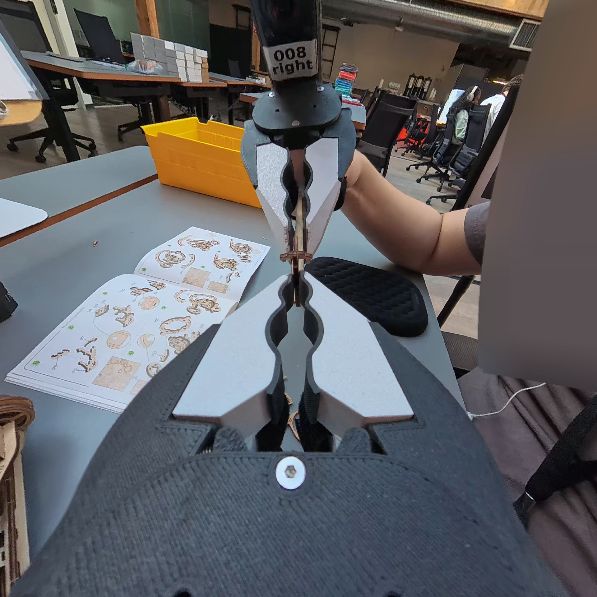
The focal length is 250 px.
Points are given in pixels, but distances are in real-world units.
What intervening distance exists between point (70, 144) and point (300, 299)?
272.6 centimetres

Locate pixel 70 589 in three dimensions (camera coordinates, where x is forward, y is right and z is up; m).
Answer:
(0.038, -0.034, -0.044)

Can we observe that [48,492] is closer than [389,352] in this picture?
No

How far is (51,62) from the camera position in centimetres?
160.6

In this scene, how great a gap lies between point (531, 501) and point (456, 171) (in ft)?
11.12

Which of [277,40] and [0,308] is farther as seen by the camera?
[0,308]

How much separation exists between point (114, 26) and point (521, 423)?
7.00 metres

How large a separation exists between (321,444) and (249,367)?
0.537 feet

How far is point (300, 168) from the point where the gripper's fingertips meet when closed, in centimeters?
12.9

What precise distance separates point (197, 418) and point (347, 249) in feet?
1.44

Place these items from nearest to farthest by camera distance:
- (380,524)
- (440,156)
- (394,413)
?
(380,524), (394,413), (440,156)

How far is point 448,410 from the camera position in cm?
6.5

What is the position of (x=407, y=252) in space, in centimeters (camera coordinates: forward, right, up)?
(39.1, 17.0, 7.3)

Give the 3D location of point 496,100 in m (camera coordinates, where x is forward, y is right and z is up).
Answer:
(2.486, 1.965, 1.968)

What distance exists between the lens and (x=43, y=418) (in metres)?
0.19

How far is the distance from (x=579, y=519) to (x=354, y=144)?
14.05 inches

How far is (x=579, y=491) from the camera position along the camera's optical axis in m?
0.21

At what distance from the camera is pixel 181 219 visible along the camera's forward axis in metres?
0.45

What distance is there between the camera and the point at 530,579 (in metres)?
0.04

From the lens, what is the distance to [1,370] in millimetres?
209

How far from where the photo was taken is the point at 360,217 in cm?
35.6

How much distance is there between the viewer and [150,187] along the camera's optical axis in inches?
20.28

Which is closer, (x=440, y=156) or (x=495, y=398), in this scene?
(x=495, y=398)

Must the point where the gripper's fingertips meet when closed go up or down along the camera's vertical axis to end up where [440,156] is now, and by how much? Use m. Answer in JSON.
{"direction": "up", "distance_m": 2.058}

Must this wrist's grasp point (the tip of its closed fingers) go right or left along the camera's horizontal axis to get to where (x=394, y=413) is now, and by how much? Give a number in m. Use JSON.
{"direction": "right", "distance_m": 0.026}

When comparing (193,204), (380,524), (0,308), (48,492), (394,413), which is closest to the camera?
(380,524)

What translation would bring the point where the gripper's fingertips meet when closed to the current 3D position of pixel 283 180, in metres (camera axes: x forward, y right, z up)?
(0.039, -0.011, 0.076)
